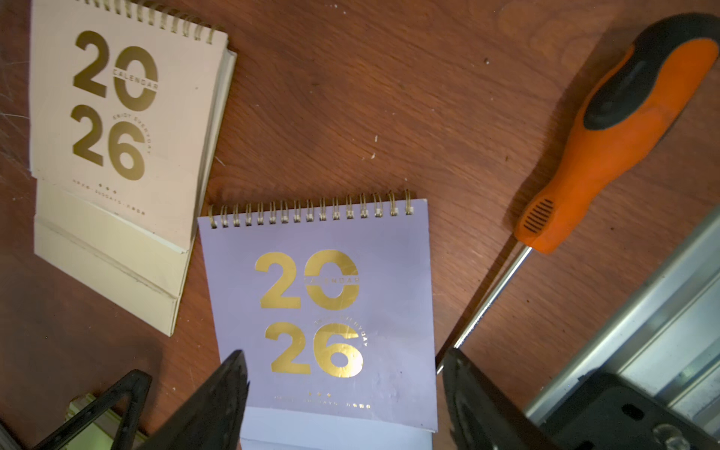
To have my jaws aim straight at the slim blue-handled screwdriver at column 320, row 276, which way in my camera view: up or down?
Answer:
Slim blue-handled screwdriver not visible.
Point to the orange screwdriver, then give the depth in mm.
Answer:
column 608, row 136, 101 mm
